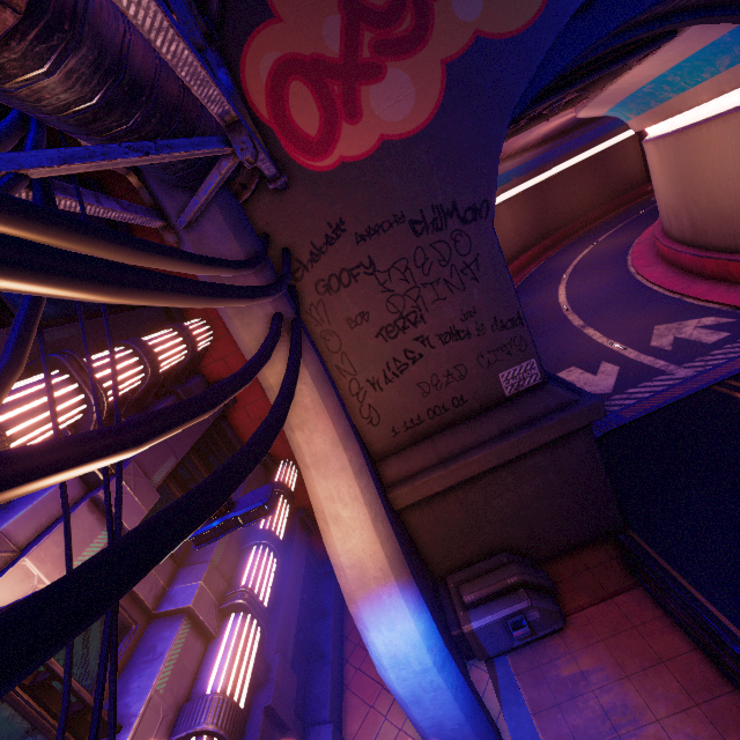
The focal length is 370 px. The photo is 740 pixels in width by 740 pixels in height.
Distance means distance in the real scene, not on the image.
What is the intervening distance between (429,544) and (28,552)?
7.77 meters

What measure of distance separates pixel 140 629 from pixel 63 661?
1035mm

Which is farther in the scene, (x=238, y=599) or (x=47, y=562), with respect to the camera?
(x=238, y=599)

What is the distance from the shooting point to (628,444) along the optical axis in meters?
12.3

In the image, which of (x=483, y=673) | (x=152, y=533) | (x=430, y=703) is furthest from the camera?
(x=483, y=673)

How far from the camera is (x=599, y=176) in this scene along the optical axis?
4762cm

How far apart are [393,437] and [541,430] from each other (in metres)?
3.35

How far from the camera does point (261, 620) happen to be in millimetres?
6348

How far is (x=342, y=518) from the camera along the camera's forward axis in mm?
6141

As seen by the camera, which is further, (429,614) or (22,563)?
(429,614)

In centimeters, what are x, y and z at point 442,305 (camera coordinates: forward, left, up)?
(813, -159, 141)

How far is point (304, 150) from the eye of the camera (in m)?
7.15

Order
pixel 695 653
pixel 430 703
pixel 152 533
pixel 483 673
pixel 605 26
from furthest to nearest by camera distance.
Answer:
1. pixel 605 26
2. pixel 483 673
3. pixel 695 653
4. pixel 430 703
5. pixel 152 533

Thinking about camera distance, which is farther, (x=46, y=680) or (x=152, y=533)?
(x=46, y=680)

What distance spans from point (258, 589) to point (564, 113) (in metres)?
34.8

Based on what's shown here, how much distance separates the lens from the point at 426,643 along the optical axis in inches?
224

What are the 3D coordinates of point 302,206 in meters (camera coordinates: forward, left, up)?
(7.41, 1.36, 3.28)

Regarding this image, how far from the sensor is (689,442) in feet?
36.9

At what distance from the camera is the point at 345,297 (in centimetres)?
795

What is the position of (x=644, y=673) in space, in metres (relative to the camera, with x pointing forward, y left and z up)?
(6.89, -5.11, -5.65)

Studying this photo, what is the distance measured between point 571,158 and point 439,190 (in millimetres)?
51001

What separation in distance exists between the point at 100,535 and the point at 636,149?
212ft

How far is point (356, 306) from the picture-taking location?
802 cm
